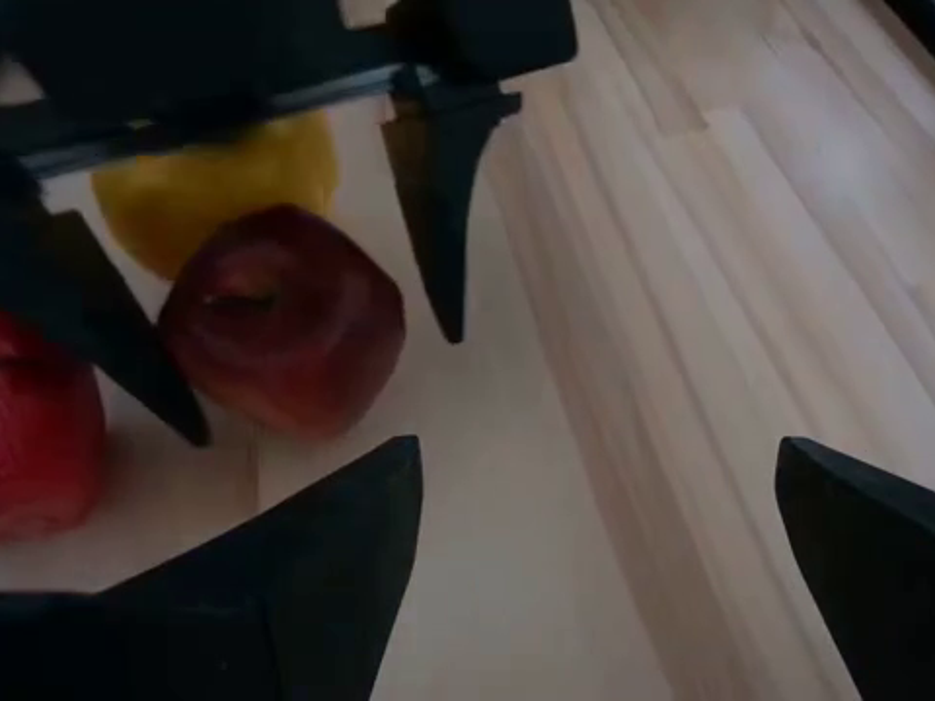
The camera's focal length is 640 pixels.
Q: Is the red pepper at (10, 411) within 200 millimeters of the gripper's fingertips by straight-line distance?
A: Yes.
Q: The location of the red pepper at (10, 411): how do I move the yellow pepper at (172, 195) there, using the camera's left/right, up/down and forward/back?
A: Left by 25 millimeters, down by 59 millimeters and back by 25 millimeters.
